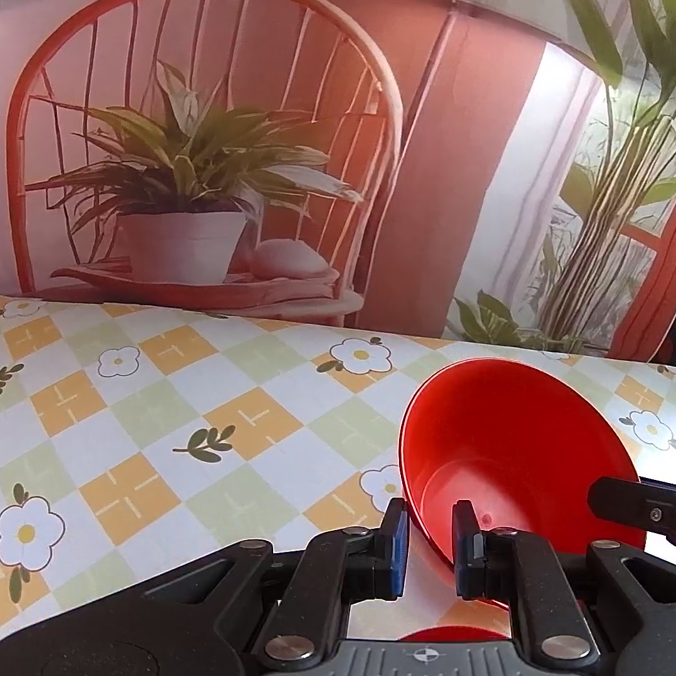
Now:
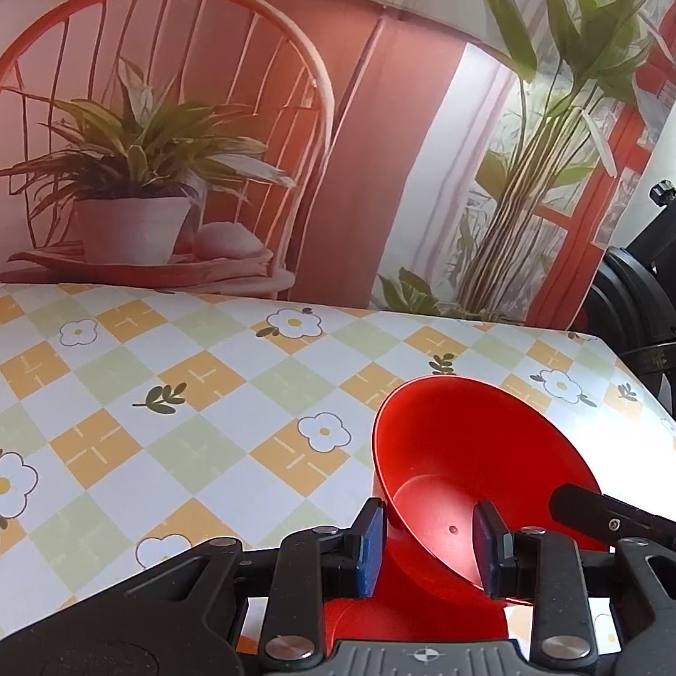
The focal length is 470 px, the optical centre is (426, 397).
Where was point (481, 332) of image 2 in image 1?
[567, 367]
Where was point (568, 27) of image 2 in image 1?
[653, 28]
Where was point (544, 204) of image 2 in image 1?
[632, 223]
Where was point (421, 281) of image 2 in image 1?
[500, 305]
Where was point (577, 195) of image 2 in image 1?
[667, 213]
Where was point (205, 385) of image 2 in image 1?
[256, 429]
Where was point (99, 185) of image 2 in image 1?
[145, 198]
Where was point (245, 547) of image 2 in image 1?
hidden
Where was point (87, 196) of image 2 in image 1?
[132, 210]
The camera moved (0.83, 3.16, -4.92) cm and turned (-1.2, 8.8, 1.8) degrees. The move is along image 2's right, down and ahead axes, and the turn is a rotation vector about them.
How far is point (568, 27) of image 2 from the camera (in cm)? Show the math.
Same point in image 1: (653, 28)
Lens distortion: too large to triangulate
Depth by eye ≈ 43.6 cm
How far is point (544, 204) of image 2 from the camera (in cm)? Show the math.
Same point in image 1: (632, 223)
Lens distortion: too large to triangulate
Depth by eye ≈ 64.4 cm
